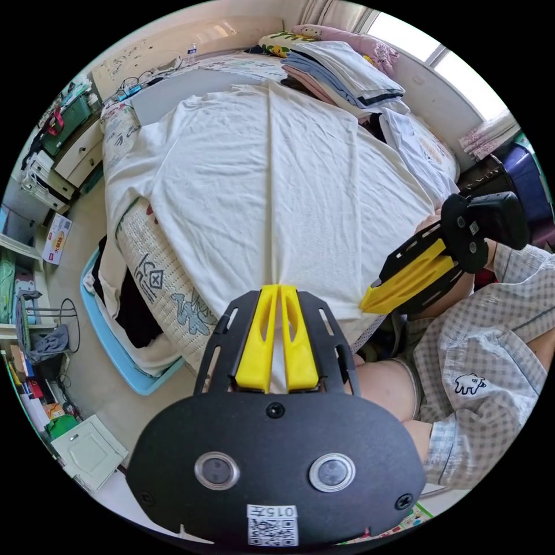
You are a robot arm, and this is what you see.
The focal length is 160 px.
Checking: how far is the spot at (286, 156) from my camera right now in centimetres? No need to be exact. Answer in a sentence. The spot at (286, 156) is at a depth of 31cm.
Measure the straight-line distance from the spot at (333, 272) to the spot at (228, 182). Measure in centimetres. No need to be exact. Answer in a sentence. The estimated distance from the spot at (228, 182) to the spot at (333, 272) is 28cm.
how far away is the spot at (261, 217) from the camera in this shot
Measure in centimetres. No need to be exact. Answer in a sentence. The spot at (261, 217) appears at a camera distance of 28cm.
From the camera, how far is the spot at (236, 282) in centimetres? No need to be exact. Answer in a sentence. The spot at (236, 282) is at a depth of 26cm.
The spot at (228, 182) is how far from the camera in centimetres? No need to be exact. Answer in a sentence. Along the camera's viewing axis, the spot at (228, 182) is 29cm out.
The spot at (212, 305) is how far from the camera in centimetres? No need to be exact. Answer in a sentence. The z-distance from the camera to the spot at (212, 305) is 25cm.
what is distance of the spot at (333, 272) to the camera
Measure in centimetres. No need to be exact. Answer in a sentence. Relative to the camera, the spot at (333, 272) sits at a depth of 28cm.
